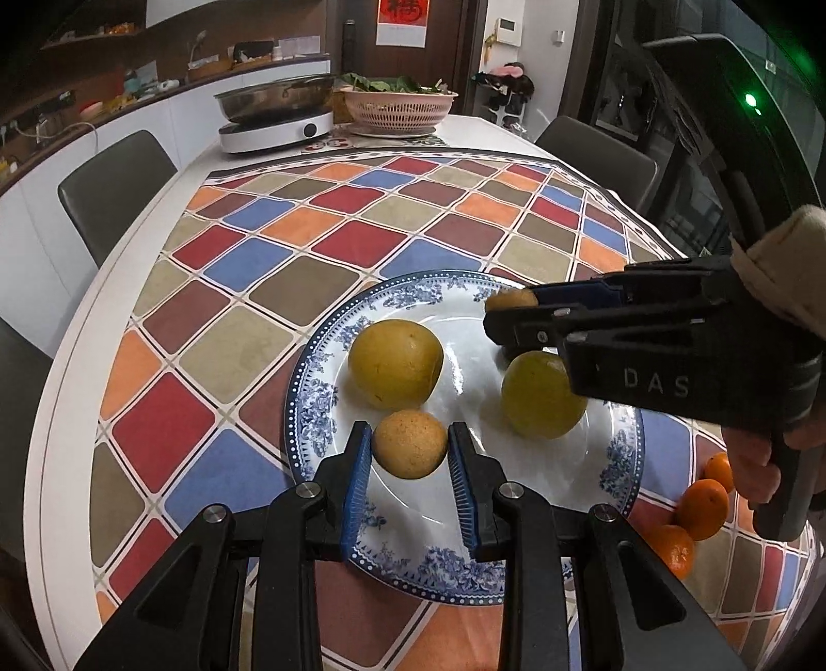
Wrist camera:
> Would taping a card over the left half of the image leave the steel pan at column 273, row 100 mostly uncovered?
No
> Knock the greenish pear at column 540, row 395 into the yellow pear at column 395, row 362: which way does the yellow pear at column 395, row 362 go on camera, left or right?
Left
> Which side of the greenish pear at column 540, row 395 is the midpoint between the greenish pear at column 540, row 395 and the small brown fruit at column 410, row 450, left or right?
Left
